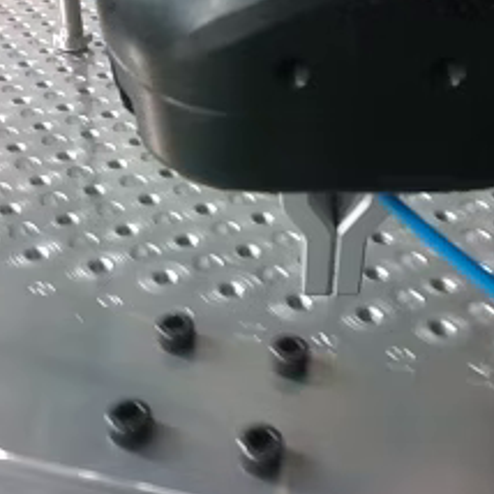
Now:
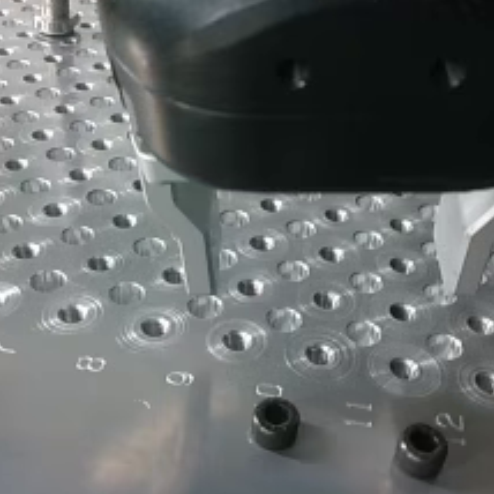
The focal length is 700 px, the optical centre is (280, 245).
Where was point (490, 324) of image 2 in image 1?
[383, 272]
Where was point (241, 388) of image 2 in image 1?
[156, 309]
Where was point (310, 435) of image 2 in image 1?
[203, 342]
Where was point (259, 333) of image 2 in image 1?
[183, 272]
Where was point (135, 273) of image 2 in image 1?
[92, 227]
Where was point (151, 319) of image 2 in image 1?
[97, 259]
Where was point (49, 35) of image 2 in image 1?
[65, 51]
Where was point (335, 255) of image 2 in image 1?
[265, 218]
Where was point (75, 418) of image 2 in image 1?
[19, 323]
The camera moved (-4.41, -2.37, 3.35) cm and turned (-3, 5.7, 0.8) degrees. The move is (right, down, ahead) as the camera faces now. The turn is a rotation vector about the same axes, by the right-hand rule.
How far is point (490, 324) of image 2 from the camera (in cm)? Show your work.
Match in image 1: (383, 272)
Lens distortion: small
Without the rotation = (383, 272) rotated by (3, -5.7, -0.8) degrees = (313, 234)
Disparity in x = 313 - 490 = -177 px
Pixels from centre = 313 - 280 = 33 px
Depth = (focal length · move right - pixels from centre · move ahead) / disparity = (700 · (-4.41) - 33 · 3.35) / (-177) = (-3087 - 110.55) / (-177) = -3197.55 / (-177) = 18.1 cm
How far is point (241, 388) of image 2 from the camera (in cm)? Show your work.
Match in image 1: (156, 309)
Lens distortion: small
Without the rotation = (156, 309) rotated by (3, -5.7, -0.8) degrees = (84, 275)
Disparity in x = 84 - 241 = -157 px
Pixels from centre = 84 - 280 = -196 px
Depth = (focal length · move right - pixels from centre · move ahead) / disparity = (700 · (-4.41) - (-196) · 3.35) / (-157) = (-3087 - (-656.6)) / (-157) = -2430.4 / (-157) = 15.5 cm
